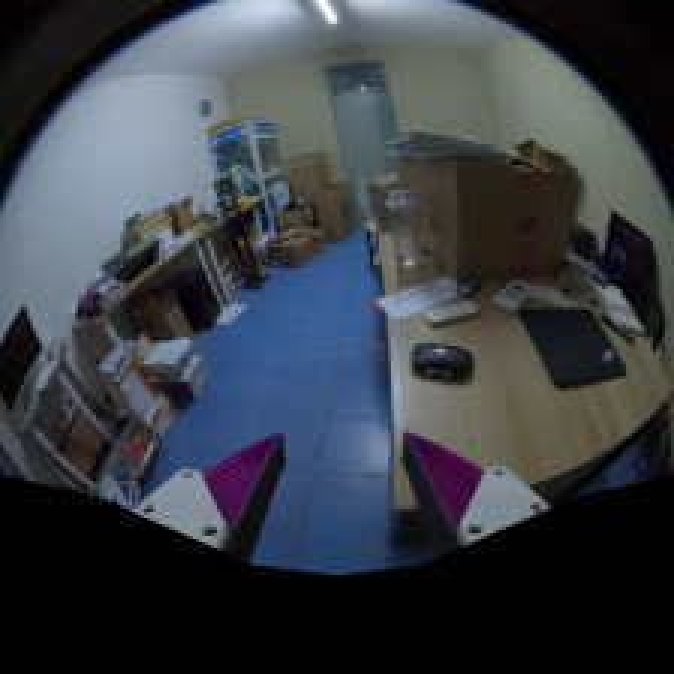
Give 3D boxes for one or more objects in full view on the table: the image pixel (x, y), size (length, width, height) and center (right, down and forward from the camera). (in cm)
- black computer mouse: [431, 359]; [9.6, 4.6, 3.2]; [16.6, 3.9, 38.5] cm

